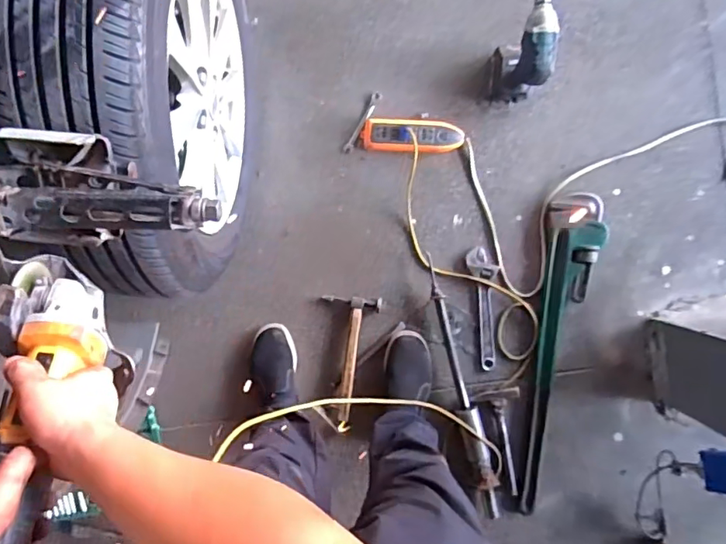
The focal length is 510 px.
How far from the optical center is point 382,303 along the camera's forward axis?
1.234 meters

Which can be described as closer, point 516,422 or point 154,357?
point 154,357

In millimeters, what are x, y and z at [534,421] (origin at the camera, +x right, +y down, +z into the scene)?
(400, 354, 1270)

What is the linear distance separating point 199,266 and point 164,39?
0.357 meters

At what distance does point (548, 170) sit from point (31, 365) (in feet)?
3.802

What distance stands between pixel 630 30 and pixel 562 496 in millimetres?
1090

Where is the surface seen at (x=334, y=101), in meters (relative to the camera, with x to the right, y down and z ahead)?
(-0.072, -0.411, 1.231)

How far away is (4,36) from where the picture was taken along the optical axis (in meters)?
0.565

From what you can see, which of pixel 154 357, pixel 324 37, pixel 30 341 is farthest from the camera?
pixel 324 37

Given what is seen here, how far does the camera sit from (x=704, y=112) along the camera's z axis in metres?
1.271

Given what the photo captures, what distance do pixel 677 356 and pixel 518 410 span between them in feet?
1.163

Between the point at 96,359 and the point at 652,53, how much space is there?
134.0cm

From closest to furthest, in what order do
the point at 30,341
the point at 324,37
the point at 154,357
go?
the point at 30,341 < the point at 154,357 < the point at 324,37

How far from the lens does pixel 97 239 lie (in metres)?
0.611

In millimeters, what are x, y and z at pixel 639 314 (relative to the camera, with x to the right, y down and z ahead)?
(626, 96, 1253)

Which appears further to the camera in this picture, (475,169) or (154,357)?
(475,169)

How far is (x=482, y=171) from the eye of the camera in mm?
1261

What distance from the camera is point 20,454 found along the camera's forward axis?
39.2 centimetres

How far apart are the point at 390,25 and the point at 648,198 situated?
711mm

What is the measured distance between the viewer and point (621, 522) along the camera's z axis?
1.225 meters

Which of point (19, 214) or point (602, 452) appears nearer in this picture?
point (19, 214)

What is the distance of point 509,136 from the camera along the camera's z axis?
1.255 meters

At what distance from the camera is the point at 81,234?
608 mm
